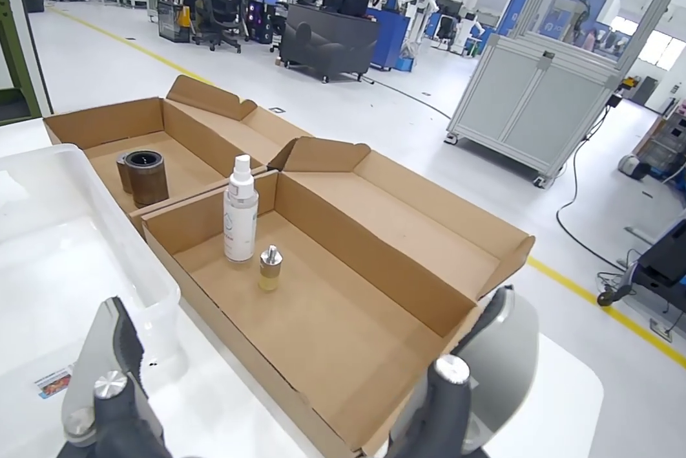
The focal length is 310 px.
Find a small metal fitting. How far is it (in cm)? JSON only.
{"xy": [270, 268], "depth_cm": 35.9}
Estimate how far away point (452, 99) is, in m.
3.737
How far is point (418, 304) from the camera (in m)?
0.379
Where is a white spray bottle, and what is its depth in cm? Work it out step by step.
Position in the image: (239, 213)
Endpoints: (223, 207), (257, 207)
Size in the image = 257 − 223 = 34 px
Actual size ≈ 3.8 cm
Distance = focal length × actual size / size in the image = 310 × 3.8 / 34 = 34.6 cm
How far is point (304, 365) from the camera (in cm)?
32.4
